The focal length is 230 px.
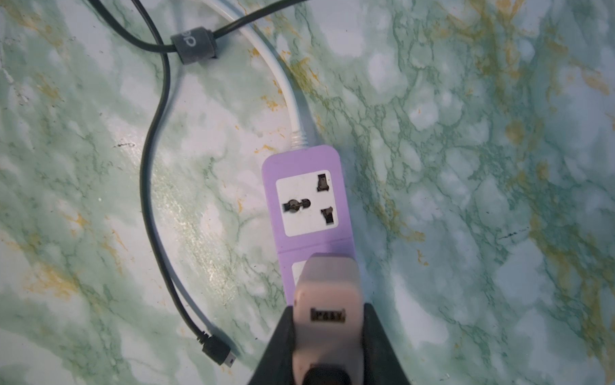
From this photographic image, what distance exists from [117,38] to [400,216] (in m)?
0.23

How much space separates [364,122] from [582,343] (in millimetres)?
238

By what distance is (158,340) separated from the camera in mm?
179

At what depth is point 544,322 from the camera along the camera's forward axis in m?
0.17

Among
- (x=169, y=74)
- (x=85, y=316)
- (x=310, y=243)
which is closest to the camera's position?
(x=310, y=243)

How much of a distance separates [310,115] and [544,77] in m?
0.17

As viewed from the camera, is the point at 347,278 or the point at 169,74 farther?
the point at 169,74

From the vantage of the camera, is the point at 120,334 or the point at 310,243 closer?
the point at 310,243

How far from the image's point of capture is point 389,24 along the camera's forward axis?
153 millimetres

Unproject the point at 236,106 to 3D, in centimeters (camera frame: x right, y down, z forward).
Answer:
(-4.9, -5.6, 16.1)

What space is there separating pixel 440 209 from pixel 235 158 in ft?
0.50

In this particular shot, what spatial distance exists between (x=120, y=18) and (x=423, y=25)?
0.21 m

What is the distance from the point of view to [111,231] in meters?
0.17

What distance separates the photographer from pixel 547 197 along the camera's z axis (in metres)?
0.16

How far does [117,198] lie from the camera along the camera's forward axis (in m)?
0.17

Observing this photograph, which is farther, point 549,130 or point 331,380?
point 549,130

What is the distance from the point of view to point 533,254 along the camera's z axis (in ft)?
0.54

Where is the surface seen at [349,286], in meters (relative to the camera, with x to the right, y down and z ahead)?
(0.014, 0.028, 0.074)

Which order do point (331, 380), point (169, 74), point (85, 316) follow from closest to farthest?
point (331, 380) < point (169, 74) < point (85, 316)

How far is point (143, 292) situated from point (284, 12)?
21.4 centimetres

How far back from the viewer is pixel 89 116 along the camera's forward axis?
0.17 meters

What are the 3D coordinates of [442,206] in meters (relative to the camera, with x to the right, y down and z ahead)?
(0.100, 0.010, 0.163)

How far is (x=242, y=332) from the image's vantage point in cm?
17.7
